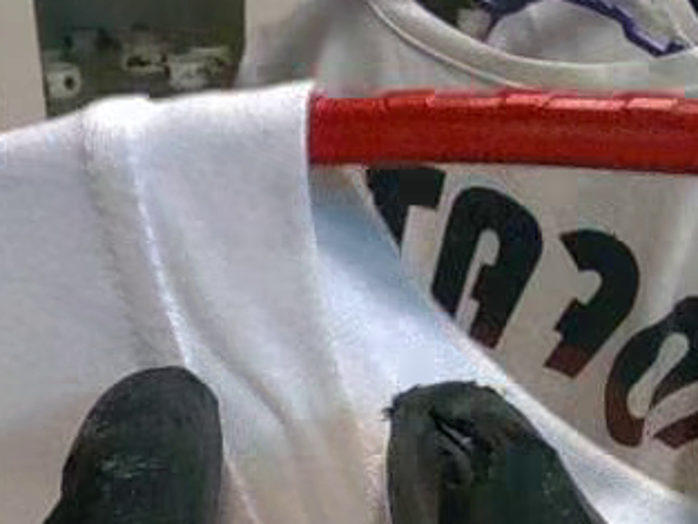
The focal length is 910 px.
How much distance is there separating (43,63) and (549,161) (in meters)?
0.970

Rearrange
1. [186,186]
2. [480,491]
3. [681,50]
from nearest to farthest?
[480,491] → [186,186] → [681,50]

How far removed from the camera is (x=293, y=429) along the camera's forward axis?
0.352ft

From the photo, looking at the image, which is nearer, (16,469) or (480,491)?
(480,491)

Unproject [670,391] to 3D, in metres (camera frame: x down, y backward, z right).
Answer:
(0.071, -0.501, 0.171)

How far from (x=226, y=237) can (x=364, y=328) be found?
0.072 feet

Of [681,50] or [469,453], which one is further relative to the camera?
[681,50]

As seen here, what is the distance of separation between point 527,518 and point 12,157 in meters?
0.073

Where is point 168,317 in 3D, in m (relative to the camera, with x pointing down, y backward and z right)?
(0.007, -0.107, -0.022)

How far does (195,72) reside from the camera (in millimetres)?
1054

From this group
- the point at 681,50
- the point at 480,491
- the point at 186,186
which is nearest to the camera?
the point at 480,491

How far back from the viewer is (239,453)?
10.5 cm

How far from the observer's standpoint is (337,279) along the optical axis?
0.383 ft

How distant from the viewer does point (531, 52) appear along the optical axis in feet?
1.865

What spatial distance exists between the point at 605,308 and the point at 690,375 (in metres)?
0.055

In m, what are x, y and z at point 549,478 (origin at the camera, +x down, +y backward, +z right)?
(0.019, -0.078, 0.017)

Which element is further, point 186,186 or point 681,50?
point 681,50

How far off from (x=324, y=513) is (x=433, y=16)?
43.5cm

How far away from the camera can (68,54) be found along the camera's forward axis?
100.5 cm

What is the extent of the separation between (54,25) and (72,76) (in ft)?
0.207

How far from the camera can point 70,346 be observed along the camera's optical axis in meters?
0.109

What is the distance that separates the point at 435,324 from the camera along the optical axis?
4.94 inches

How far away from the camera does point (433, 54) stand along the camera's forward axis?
50.9cm
